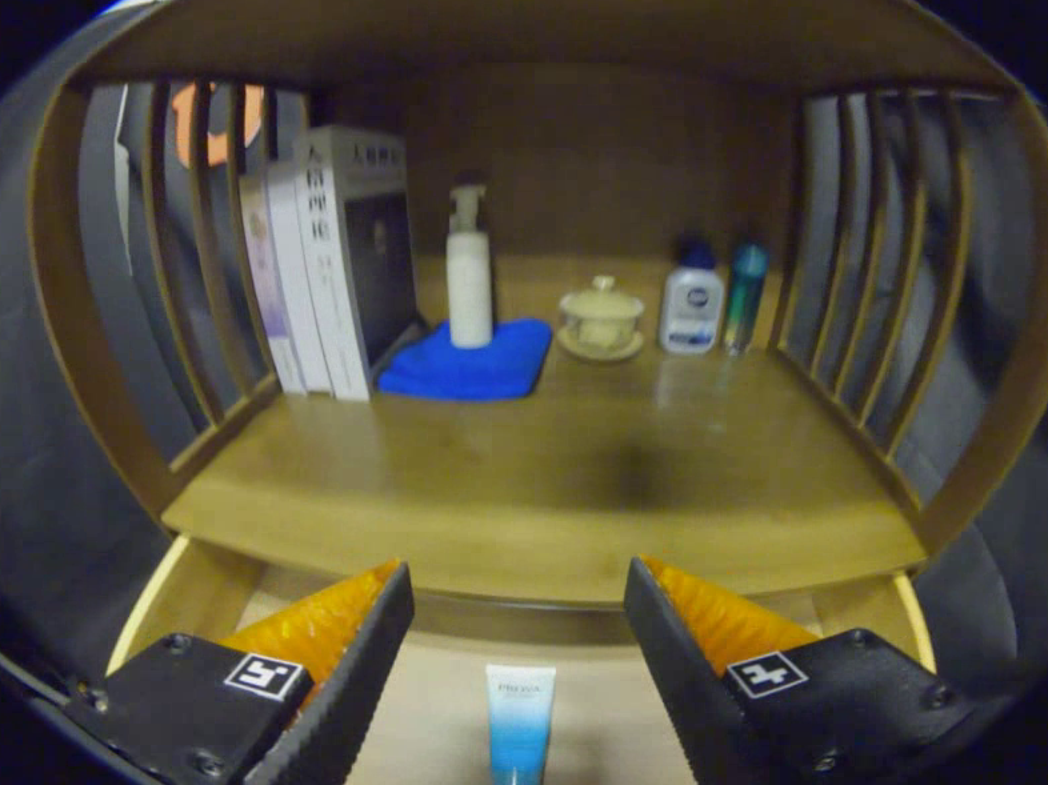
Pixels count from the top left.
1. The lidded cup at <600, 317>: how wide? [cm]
7.7 centimeters
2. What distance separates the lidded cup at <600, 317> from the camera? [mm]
388 millimeters
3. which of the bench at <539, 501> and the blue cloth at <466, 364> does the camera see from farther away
the blue cloth
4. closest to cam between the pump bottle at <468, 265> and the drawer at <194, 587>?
the drawer
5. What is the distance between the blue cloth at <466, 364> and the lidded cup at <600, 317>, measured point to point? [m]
0.133 meters
